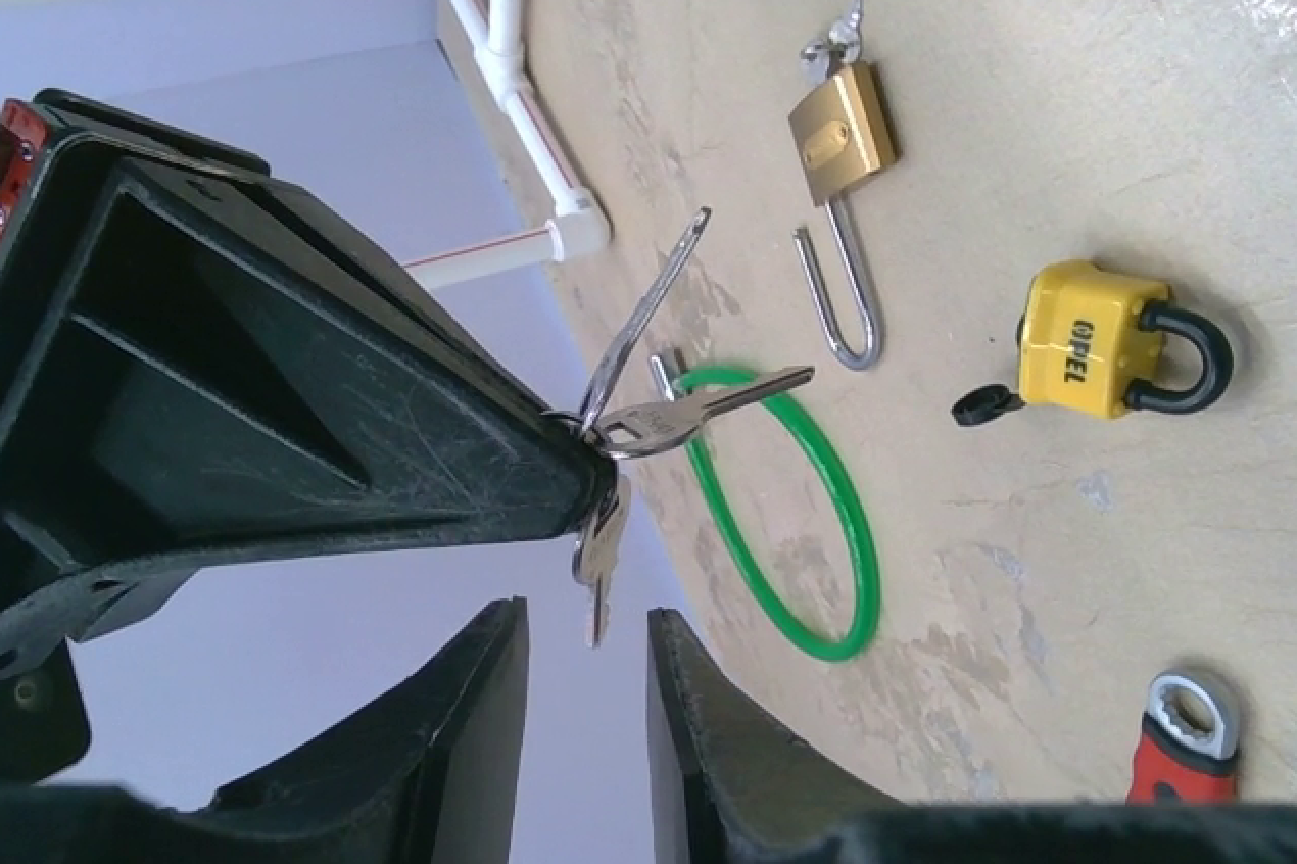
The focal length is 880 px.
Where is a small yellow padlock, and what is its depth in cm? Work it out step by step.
Pixel: (1103, 315)
Edges: (1085, 261), (1094, 414)
Size in the image = sqrt((1094 - 1085)^2 + (414 - 261)^2) = 153 px
Real size: about 5.0 cm
Depth = focal length * real size / size in the image = 880 * 5.0 / 153 = 28.8 cm
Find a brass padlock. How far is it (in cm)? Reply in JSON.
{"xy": [838, 121], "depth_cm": 37.6}
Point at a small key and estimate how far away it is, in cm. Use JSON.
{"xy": [664, 423], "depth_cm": 14.4}
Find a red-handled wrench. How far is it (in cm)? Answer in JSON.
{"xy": [1187, 750], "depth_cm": 31.6}
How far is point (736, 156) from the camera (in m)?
0.493
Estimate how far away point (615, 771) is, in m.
0.808
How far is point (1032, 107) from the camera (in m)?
0.303
